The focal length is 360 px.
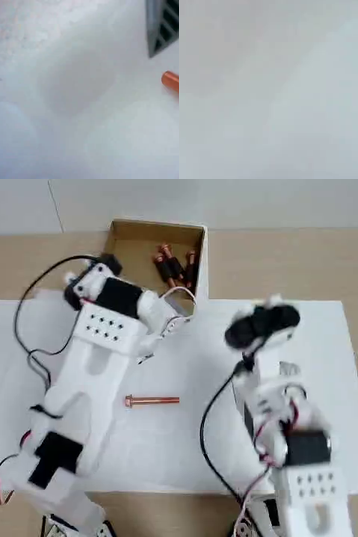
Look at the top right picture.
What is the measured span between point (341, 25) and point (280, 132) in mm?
98

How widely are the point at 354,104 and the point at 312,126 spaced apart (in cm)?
3.5

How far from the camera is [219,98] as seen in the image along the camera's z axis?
250 millimetres

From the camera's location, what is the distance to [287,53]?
272 mm

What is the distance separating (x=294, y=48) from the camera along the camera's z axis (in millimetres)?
275

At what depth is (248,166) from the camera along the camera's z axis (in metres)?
0.240

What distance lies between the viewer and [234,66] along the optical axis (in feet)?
0.854

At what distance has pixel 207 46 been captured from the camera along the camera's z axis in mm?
261

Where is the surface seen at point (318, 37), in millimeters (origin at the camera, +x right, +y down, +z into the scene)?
(37, -39, 281)

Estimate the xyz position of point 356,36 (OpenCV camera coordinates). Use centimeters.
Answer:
(6.6, -4.0, 28.6)

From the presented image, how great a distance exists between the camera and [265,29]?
0.275 metres

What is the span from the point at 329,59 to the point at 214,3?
9.6 cm

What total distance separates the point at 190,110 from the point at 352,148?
4.41 inches

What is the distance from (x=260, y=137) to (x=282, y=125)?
17 millimetres

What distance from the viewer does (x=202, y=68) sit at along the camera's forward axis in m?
0.255

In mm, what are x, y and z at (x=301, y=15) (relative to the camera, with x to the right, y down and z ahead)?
(26, -57, 284)

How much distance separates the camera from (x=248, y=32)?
0.271 meters

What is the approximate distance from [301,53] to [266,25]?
3.4 centimetres
